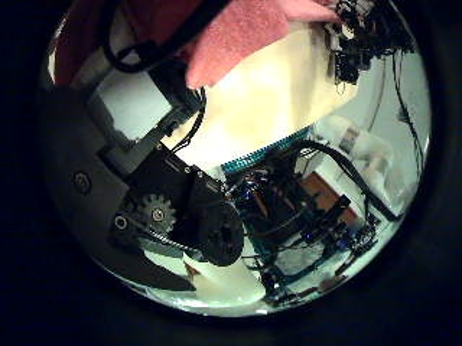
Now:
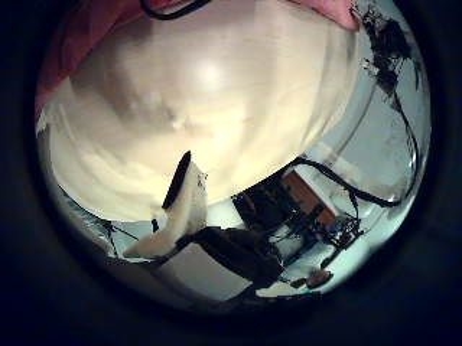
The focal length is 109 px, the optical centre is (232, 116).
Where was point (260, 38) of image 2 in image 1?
out of view
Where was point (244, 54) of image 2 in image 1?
out of view
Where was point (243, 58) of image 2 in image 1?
out of view
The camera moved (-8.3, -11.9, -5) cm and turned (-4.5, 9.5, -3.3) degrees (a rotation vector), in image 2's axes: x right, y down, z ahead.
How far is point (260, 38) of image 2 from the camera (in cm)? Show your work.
Same point in image 1: out of view, so can't triangulate
Depth ≈ 7.6 cm
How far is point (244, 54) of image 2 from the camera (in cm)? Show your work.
Same point in image 1: out of view, so can't triangulate
Depth ≈ 7.8 cm
